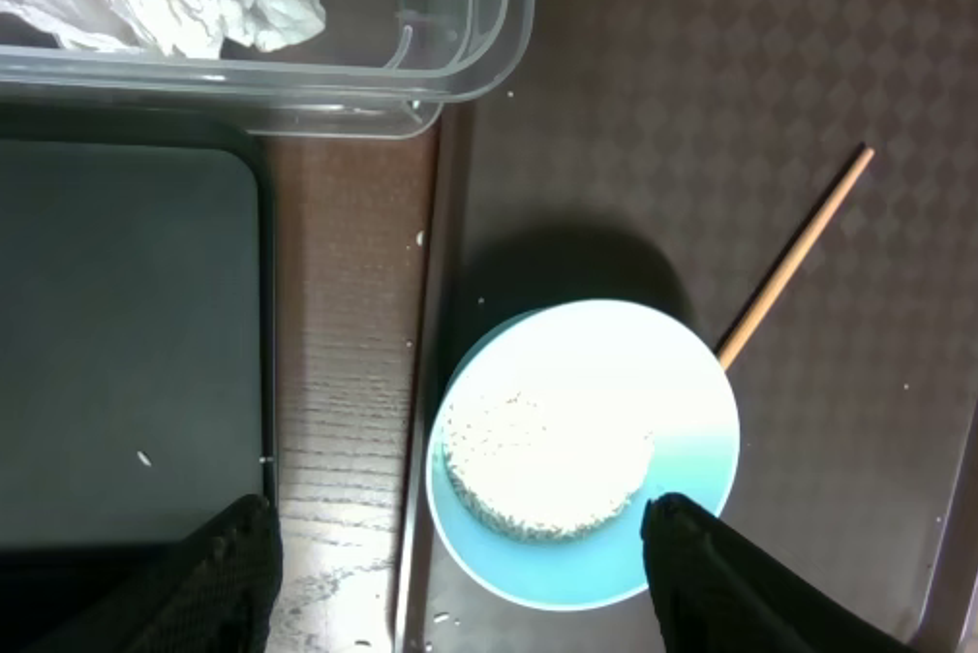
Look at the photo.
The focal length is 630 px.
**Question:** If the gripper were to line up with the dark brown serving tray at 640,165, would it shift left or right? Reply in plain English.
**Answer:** To reach the dark brown serving tray at 640,165, the hand has to go right.

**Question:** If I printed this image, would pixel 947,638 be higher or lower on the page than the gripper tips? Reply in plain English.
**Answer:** Pixel 947,638 is lower in the image.

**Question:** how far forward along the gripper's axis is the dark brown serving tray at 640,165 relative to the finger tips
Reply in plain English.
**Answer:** Looking down the gripper's axis, the fingertips are behind the dark brown serving tray at 640,165 by 189 millimeters.

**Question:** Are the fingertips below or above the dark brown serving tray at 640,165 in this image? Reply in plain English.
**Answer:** In the image, the fingertips are below the dark brown serving tray at 640,165.

